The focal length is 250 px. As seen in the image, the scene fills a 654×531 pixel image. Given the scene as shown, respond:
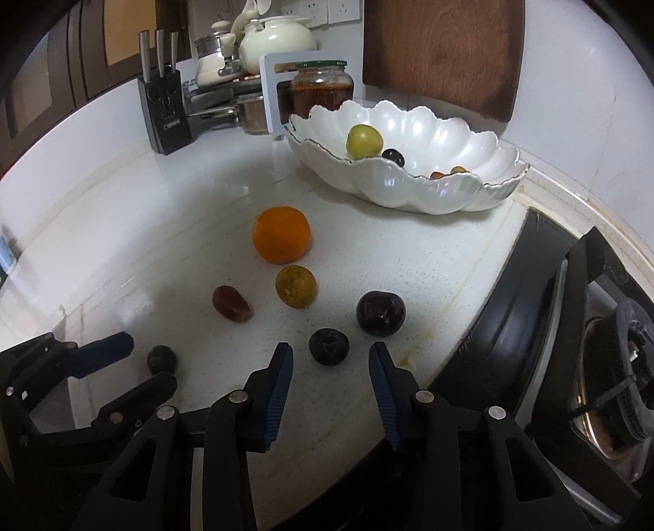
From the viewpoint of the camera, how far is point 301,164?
31.9 centimetres

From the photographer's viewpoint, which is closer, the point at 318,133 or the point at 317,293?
the point at 317,293

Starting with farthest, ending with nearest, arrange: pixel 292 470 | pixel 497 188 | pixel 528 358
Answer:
pixel 497 188, pixel 528 358, pixel 292 470

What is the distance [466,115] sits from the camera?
29.0 centimetres

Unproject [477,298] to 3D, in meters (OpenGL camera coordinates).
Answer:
(0.110, -0.013, -0.166)

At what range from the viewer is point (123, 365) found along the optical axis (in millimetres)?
132

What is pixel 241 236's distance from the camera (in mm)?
219

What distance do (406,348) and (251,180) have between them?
10.67 inches

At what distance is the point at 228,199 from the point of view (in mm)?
267

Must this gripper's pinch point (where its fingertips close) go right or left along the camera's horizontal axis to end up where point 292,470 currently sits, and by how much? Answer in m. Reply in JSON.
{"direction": "left", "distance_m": 0.021}

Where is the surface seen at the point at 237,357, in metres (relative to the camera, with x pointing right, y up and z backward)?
(-0.057, -0.047, -0.143)

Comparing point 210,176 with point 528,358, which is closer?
point 528,358

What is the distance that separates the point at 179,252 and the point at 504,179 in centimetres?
35.2

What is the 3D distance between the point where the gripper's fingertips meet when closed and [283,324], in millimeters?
44

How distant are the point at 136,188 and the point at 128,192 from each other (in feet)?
0.07

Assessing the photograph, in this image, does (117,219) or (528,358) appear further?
(117,219)

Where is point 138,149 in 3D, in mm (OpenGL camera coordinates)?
(-560, 383, -496)

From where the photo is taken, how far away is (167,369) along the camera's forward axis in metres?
0.13

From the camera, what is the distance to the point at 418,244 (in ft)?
0.67

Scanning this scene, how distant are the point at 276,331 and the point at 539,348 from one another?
0.599 feet

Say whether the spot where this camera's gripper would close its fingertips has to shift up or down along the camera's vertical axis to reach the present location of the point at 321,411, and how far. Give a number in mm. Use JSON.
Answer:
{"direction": "down", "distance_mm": 33}

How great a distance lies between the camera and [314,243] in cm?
20.9

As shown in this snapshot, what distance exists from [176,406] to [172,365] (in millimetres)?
26

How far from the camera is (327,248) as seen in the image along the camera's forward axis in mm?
204

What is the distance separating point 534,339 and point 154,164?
0.68 meters

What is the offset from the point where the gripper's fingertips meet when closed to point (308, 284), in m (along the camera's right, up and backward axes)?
(-0.015, 0.034, -0.026)

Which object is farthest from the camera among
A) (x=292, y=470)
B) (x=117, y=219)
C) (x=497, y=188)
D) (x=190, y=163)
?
(x=190, y=163)
